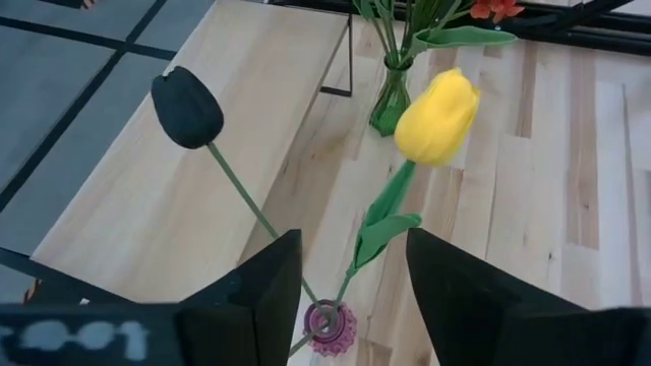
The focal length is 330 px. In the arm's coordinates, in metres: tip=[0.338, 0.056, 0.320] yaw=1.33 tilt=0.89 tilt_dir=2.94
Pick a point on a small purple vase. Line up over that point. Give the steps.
Small purple vase: at (331, 342)
Spot straight below the gripper: (351, 340)
Error right in the image: about -0.023 m
Error up in the image: about -0.003 m
Image right, in the arm's axes = (cos(yaw), sin(yaw)) = (cos(1.33), sin(1.33)) = (0.238, 0.971)
Image up, in the arm's axes = (-sin(yaw), cos(yaw)) = (-0.971, 0.238)
Move = error right * image right + error up * image up = -0.023 * (0.238, 0.971) + (-0.003) * (-0.971, 0.238) = (-0.003, -0.023) m
Goal = tip + move = (0.338, 0.056) + (-0.003, -0.023) = (0.335, 0.033) m
Length of the move = sqrt((-0.003)^2 + (-0.023)^2) = 0.023 m
Lined up before moving (within 0.02 m)? 0.023 >= 0.02, so no
